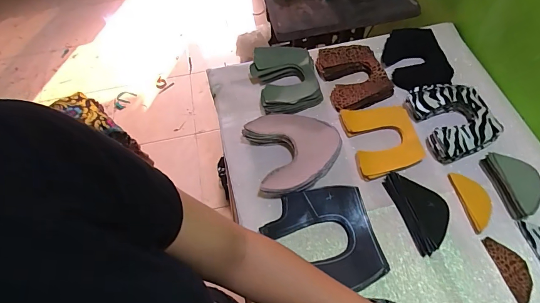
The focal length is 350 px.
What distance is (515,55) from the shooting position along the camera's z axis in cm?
71.2

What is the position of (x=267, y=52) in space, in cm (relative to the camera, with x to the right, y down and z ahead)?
(-0.5, -22.3, 78.4)

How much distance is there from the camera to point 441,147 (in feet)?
2.083

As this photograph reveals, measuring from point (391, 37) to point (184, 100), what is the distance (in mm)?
1269

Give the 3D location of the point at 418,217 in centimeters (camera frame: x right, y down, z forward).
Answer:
(25.9, 11.5, 60.7)

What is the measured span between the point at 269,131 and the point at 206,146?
42.51 inches

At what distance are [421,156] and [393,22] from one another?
18.75 inches

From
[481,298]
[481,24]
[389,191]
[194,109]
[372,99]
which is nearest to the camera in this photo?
[481,298]

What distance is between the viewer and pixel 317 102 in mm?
760

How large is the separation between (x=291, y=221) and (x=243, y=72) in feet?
1.267

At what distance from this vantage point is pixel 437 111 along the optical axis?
714 mm

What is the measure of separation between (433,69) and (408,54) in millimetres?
77

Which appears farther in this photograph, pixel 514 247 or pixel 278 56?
pixel 278 56

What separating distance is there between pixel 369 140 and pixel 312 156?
14.2 cm

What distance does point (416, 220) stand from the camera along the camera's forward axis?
0.609 metres

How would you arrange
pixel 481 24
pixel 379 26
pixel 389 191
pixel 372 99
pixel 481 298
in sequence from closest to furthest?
pixel 481 298
pixel 389 191
pixel 372 99
pixel 481 24
pixel 379 26

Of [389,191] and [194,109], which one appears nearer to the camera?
[389,191]

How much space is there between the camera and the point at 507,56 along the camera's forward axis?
0.736m

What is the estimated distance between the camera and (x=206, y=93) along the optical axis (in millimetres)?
1877

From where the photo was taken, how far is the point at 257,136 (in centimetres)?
69.6

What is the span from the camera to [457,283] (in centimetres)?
55.3

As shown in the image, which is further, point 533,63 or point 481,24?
point 481,24

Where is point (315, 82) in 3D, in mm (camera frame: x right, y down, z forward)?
(96, -145, 738)
